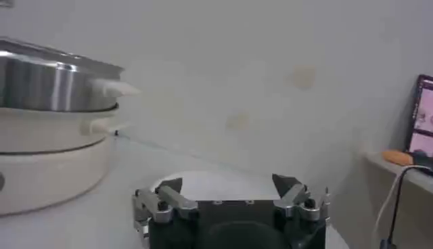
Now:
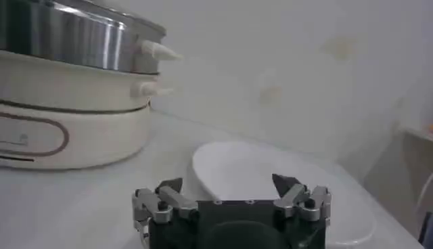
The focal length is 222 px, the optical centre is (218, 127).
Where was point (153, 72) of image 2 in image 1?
[109, 107]
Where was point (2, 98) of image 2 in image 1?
out of view
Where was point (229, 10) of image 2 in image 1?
[197, 44]
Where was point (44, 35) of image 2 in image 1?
out of view
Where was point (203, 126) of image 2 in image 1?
[170, 155]
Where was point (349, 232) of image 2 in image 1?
out of view
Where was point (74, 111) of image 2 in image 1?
[16, 153]
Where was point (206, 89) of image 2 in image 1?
[174, 118]
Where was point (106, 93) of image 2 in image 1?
[54, 134]
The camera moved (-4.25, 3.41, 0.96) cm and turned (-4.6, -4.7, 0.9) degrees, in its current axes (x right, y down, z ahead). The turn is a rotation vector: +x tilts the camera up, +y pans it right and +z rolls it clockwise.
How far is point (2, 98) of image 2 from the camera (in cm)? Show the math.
Match in image 1: out of view, so can't triangulate
Estimated depth ≈ 25.7 cm
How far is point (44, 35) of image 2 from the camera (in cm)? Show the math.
Match in image 1: out of view, so can't triangulate
Estimated depth ≈ 24.1 cm
